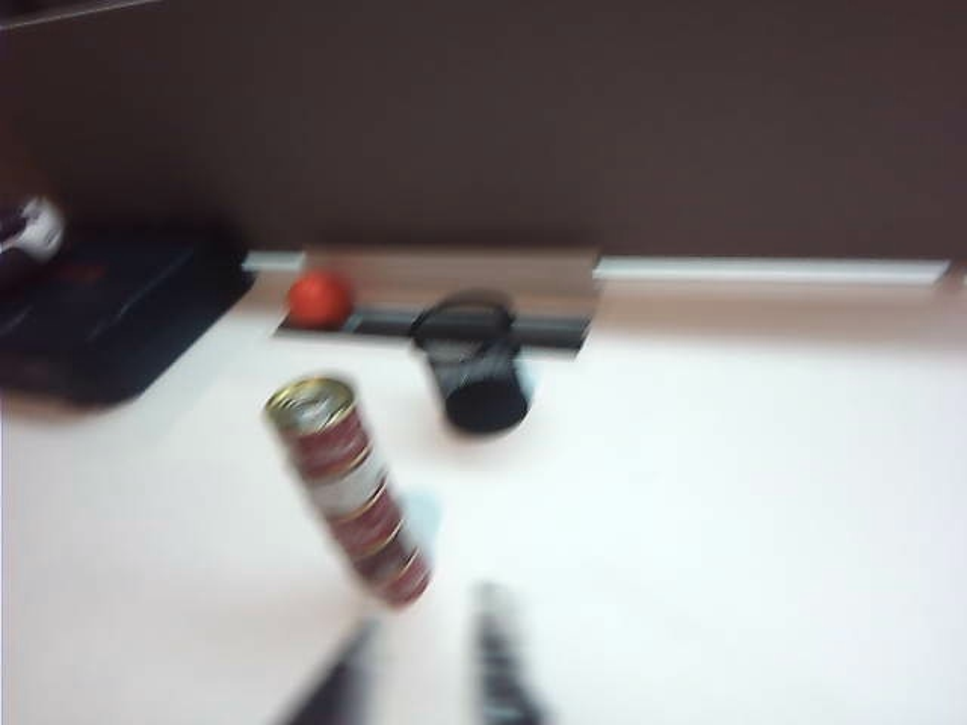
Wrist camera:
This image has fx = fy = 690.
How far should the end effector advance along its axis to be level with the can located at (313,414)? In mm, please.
Around 255 mm
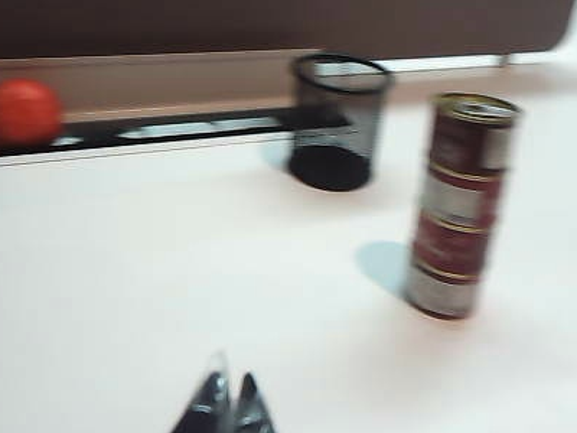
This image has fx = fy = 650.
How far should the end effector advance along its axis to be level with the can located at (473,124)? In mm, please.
Around 275 mm
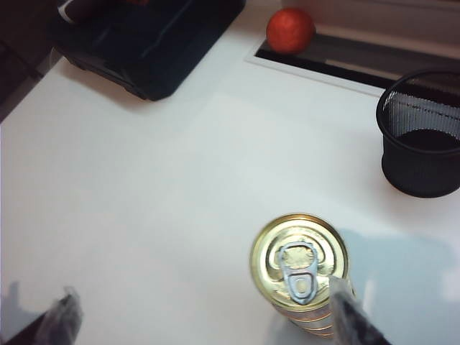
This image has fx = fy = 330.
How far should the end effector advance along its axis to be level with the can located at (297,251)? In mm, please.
Around 75 mm
